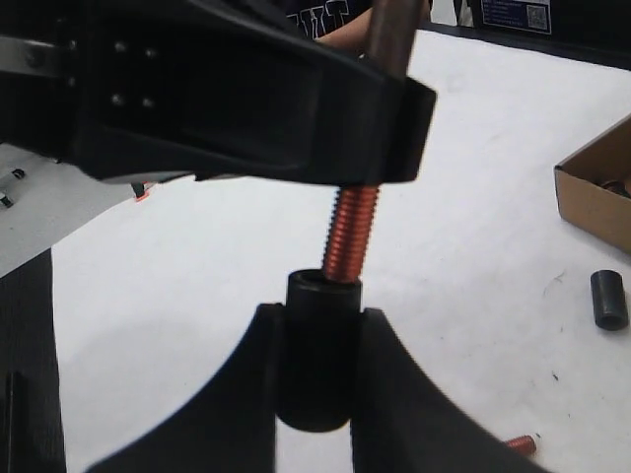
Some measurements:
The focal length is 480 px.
Could you tell me how far apart the sleeve near (317,366) and the spot at (136,187) really are in m?
Answer:
Around 0.629 metres
Not the pixel distance, the real one: how far is the spot at (429,201) from the spot at (446,328) in m?
Answer:
Around 0.139 metres
What's the z-distance of the sleeve near (317,366) from the camera in m?
Answer:
Around 0.106 metres
Can you tell how far the spot at (60,75) is from the camera in m?
Answer:
Around 0.105 metres
Can you tell how much farther the camera is from the spot at (429,201) than from the spot at (119,48) in m?
Answer:
Around 0.348 metres
Where along the depth axis is the spot at (2,371), counting from the camera in m?
Answer:
Around 0.491 metres
How far away from the viewer does the spot at (542,388) sit in m?
Answer:
Around 0.285 metres
